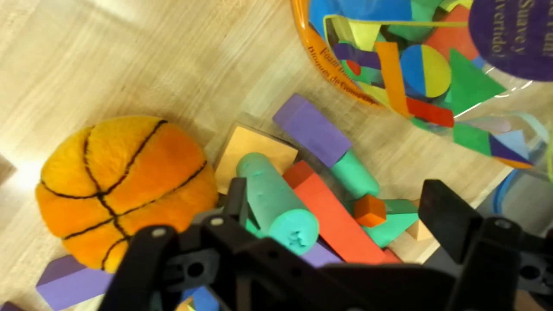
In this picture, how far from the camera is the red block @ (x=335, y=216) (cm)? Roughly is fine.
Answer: ~32 centimeters.
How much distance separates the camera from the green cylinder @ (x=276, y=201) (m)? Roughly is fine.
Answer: ~0.24 meters.
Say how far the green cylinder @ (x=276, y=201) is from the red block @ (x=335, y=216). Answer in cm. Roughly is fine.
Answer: ~11 centimeters.
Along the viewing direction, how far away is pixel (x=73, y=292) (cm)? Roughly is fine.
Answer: ~32 centimeters.
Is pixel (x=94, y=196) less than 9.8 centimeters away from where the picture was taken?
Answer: No.
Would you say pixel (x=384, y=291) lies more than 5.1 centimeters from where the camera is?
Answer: Yes.
